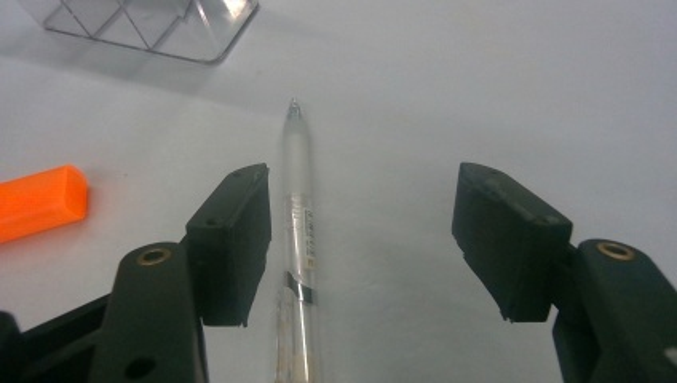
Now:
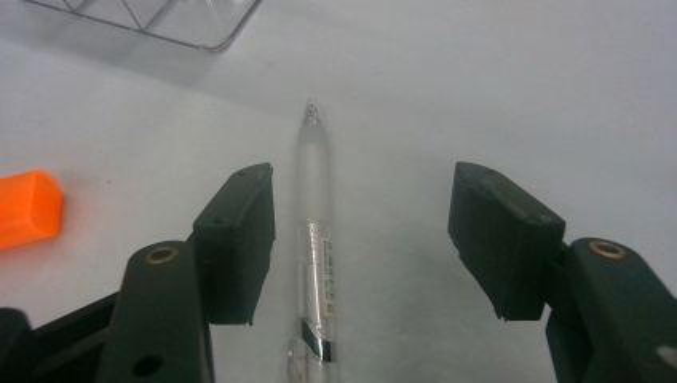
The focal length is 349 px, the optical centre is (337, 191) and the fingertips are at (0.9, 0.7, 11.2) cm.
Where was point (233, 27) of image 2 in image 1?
[228, 43]
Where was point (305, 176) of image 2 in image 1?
[290, 161]
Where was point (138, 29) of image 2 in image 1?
[146, 49]
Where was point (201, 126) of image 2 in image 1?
[203, 127]
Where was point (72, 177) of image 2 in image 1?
[96, 172]
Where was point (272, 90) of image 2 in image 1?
[262, 94]
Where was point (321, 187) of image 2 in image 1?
[303, 169]
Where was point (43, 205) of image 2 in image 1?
[74, 193]
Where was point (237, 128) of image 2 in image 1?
[233, 127]
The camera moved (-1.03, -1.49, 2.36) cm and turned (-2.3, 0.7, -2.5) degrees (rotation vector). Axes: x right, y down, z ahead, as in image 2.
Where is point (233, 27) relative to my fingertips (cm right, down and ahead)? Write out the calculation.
Same point in image 1: (228, 43)
Lens distortion: small
With the camera's turn undone = (228, 43) rotated by (2.3, -0.7, 2.5) degrees = (228, 21)
Shift in y = 21 - 27 = -6 px, too small to triangulate
Depth by eye ≈ 17.0 cm
Right of the camera = (x - centre x) · depth / focal length = (233 - 337) · 17.0 / 349 = -5.1 cm
Down from the camera = (y - centre y) · depth / focal length = (27 - 191) · 17.0 / 349 = -8.0 cm
From the fingertips = (right, down, depth) - fingertips = (-5.1, -8.0, 17.0) - (0.9, 0.7, 11.2) = (-6.0, -8.7, 5.8) cm
Between the fingers? no
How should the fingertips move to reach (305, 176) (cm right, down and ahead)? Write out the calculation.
Same point in image 1: (290, 161)
Lens distortion: small
With the camera's turn undone = (290, 161) rotated by (2.3, -0.7, 2.5) degrees = (287, 145)
Shift in y = 145 - 176 = -31 px
Pixels from centre = 145 - 191 = -46 px
Depth = (focal length · move down - pixels from centre · move ahead) / shift = (349 · (-1.49) - (-46) · 2.36) / (-31) = (-520.01 - (-108.56)) / (-31) = -411.45 / (-31) = 13.3 cm
Right of the camera = (x - centre x) · depth / focal length = (305 - 337) · 13.3 / 349 = -1.2 cm
Down from the camera = (y - centre y) · depth / focal length = (176 - 191) · 13.3 / 349 = -0.6 cm
From the fingertips = (right, down, depth) - fingertips = (-1.2, -0.6, 13.3) - (0.9, 0.7, 11.2) = (-2.1, -1.3, 2.1) cm
Between the fingers? no
